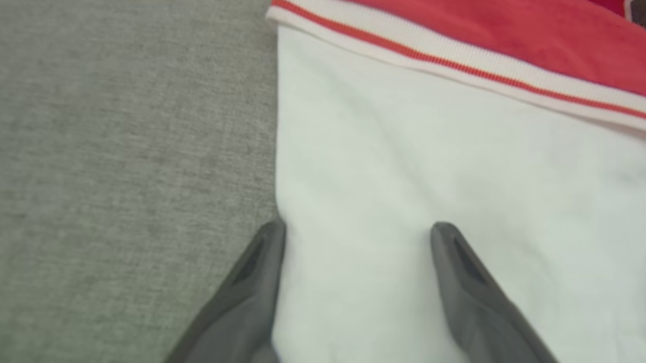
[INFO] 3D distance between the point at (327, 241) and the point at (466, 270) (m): 0.04
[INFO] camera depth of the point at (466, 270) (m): 0.08
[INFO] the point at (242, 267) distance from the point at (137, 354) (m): 0.04
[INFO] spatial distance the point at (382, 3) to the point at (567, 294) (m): 0.12
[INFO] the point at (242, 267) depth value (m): 0.09
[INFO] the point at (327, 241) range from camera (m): 0.11
